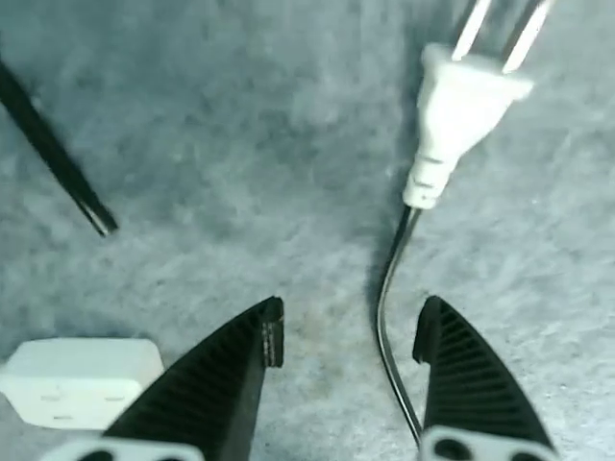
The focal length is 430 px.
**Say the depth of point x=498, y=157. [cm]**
I'd estimate 11.7 centimeters.

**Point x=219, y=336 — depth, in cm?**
Depth: 10.6 centimeters.

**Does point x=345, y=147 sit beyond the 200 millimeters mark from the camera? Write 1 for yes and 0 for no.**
0

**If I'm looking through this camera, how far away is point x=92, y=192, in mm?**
Estimated at 118 millimeters.

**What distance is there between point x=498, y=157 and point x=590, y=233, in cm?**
Approximately 4.4 centimeters.

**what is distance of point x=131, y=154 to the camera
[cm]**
About 11.3 centimeters.

